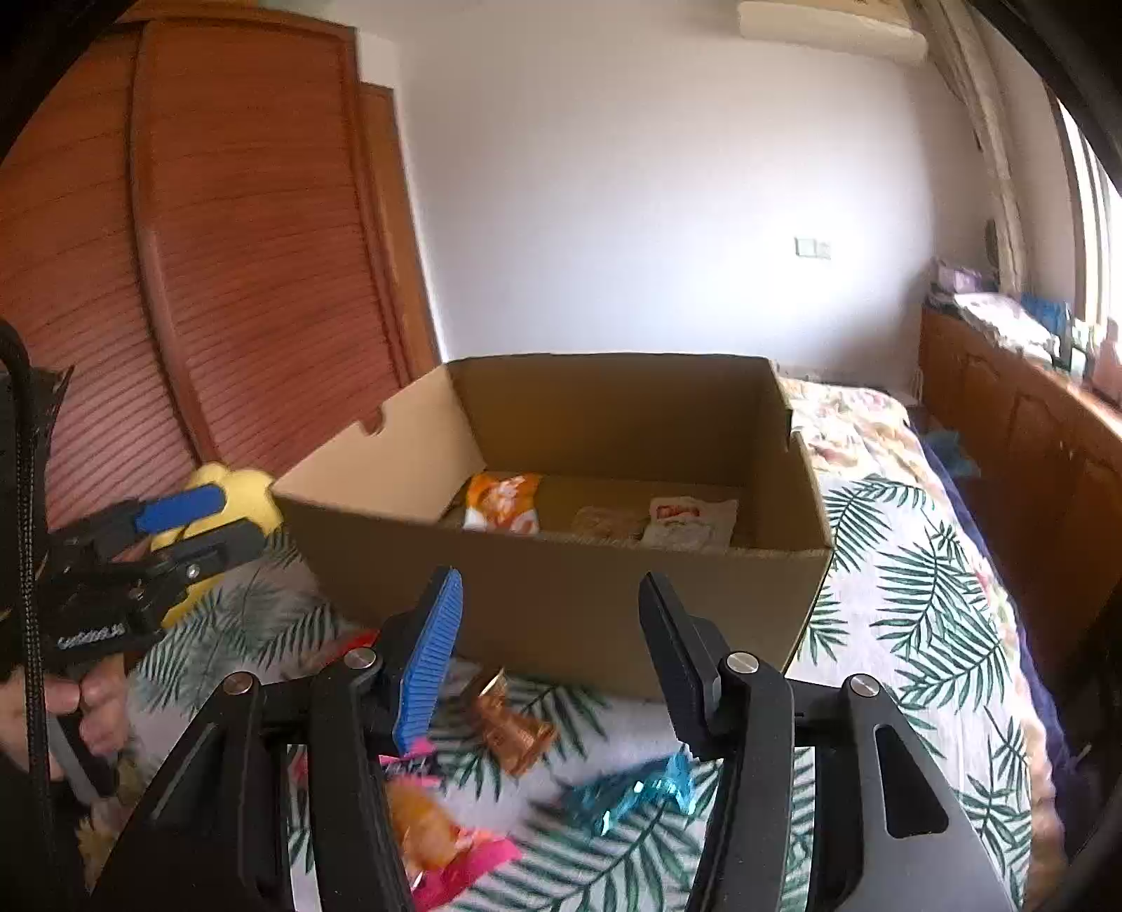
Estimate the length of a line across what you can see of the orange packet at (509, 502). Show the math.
True size ≈ 6.8 cm
Edges: (463, 501), (536, 504)
Size in the image = √((536 - 463)² + (504 - 501)²) = 73 px
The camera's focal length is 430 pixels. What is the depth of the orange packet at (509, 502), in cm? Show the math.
Depth = focal length × true size / size in the image = 430 × 6.8 / 73 = 40.1 cm
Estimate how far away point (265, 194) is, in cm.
71.1
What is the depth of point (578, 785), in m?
0.176
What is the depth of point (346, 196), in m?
0.953
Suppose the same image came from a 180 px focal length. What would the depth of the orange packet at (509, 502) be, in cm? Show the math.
Depth = focal length × true size / size in the image = 180 × 6.8 / 73 = 16.8 cm
